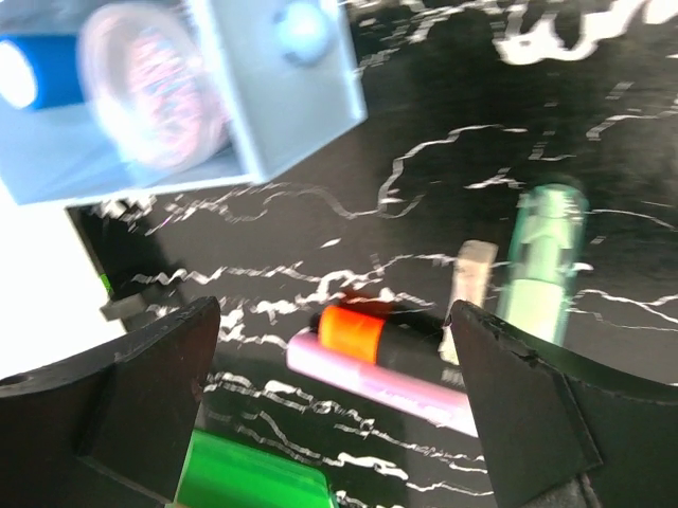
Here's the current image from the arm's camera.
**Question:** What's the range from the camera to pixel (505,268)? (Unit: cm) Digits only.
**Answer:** 17.8

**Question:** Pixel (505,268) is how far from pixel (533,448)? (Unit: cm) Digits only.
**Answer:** 10.1

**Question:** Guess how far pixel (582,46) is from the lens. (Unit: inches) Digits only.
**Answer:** 5.2

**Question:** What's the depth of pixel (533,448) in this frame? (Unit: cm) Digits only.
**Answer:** 8.9

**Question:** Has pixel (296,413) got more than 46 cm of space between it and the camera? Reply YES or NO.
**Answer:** NO

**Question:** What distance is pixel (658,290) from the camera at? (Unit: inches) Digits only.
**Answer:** 6.1

